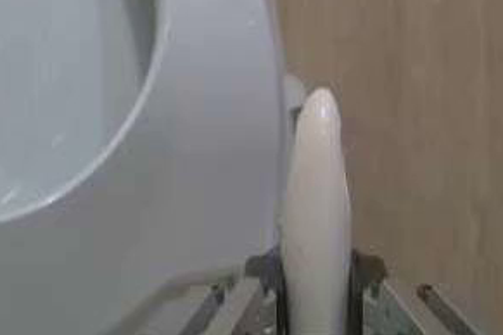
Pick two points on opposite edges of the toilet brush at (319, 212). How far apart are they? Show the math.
True size ≈ 2.2 cm
Edge pixels: (284, 212), (351, 212)
Size in pixels = 351 - 284 = 67 px
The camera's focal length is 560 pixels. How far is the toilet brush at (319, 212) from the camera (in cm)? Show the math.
Distance = focal length × true size / size in pixels = 560 × 2.2 / 67 = 18.4 cm
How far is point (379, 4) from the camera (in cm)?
69.0
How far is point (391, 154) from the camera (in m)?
0.653
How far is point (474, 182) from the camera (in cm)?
57.0
